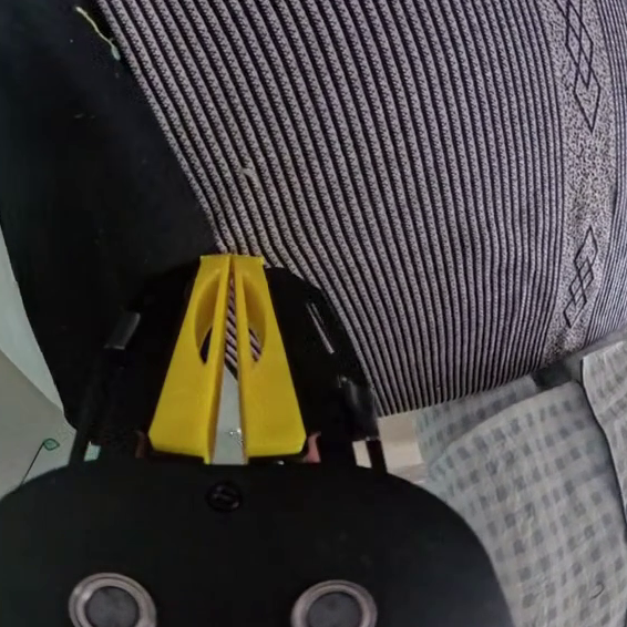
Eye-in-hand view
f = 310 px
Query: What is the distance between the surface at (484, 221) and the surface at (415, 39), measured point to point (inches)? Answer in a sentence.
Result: The distance separating the surface at (484, 221) and the surface at (415, 39) is roughly 4.2 in.
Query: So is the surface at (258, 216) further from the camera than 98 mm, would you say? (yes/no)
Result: yes
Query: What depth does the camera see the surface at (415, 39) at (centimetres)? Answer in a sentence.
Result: The distance between the lens and the surface at (415, 39) is 10.2 cm.
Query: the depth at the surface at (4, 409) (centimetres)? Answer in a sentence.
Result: The distance between the lens and the surface at (4, 409) is 29.4 cm.
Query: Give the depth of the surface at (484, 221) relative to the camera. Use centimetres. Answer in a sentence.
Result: Relative to the camera, the surface at (484, 221) sits at a depth of 16.9 cm.
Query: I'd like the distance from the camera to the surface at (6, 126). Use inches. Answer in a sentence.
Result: From the viewpoint of this photo, the surface at (6, 126) is 3.8 in away.
